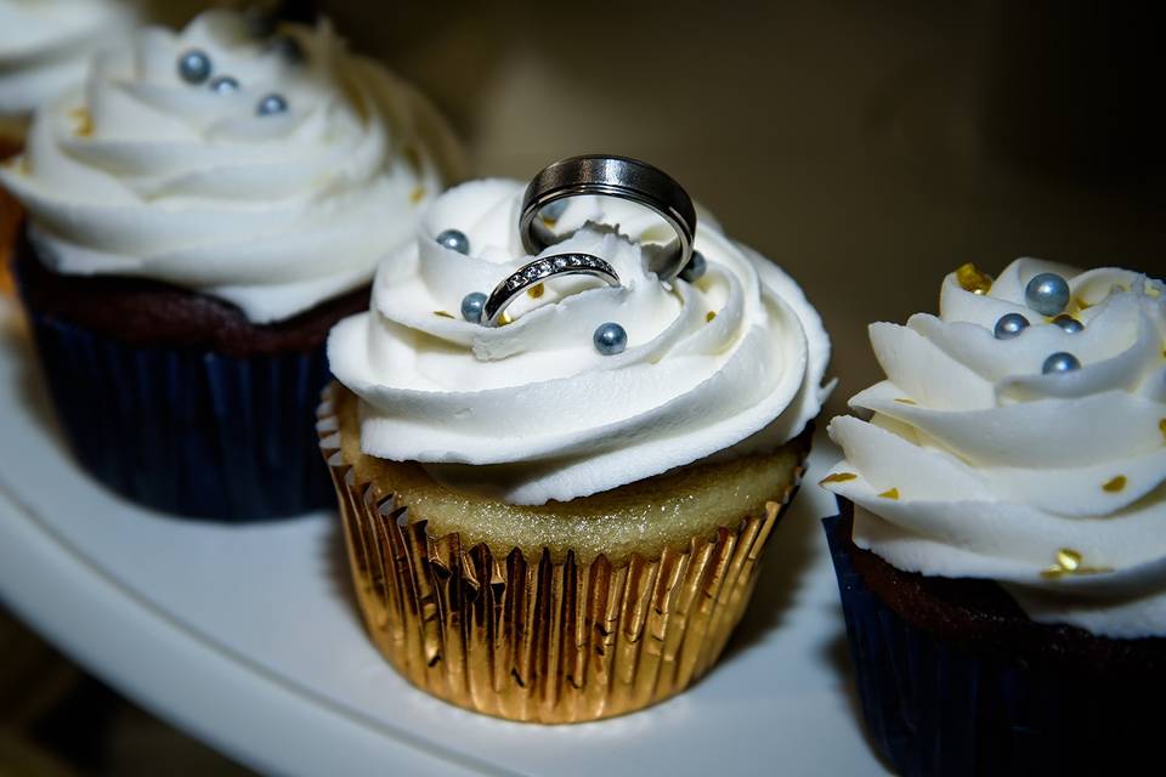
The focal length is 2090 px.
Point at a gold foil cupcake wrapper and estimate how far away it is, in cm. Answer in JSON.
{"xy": [541, 611], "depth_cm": 28.2}
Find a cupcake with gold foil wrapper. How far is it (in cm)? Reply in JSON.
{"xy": [564, 457], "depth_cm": 27.1}
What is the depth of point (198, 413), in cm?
33.1
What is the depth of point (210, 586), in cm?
32.1
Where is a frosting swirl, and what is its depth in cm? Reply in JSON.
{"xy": [554, 366], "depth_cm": 27.4}
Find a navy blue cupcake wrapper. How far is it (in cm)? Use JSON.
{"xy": [190, 424], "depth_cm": 33.4}
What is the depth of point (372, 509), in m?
0.285
